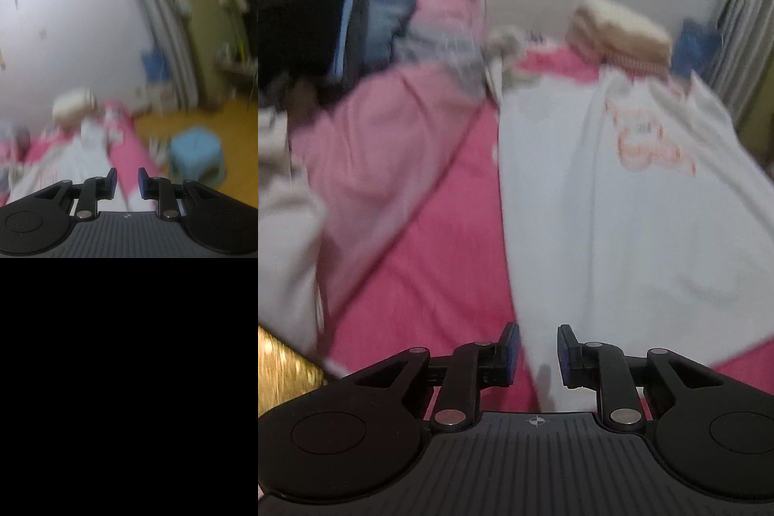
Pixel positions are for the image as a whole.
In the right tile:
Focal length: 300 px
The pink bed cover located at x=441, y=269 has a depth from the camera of 234 mm.
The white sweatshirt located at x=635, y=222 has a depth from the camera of 299 mm.
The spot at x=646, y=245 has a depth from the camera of 281 mm.
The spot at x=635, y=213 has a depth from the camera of 306 mm.
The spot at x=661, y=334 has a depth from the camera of 224 mm.
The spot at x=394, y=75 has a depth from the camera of 251 mm.
